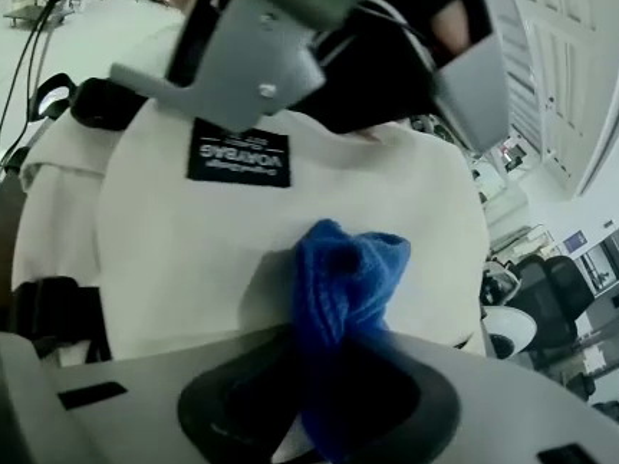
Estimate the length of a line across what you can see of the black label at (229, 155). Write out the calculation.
True size ≈ 4.4 cm
Edges: (190, 149), (290, 165)
Size in pixels = √((290 − 190)² + (165 − 149)²) = 101 px
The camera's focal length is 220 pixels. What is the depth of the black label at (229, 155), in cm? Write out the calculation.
Distance = focal length × true size / size in pixels = 220 × 4.4 / 101 = 9.6 cm
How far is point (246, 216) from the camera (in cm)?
8.5
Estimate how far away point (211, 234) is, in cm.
7.8
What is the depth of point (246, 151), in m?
0.09
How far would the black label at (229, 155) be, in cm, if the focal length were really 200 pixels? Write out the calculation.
Distance = focal length × true size / size in pixels = 200 × 4.4 / 101 = 8.7 cm
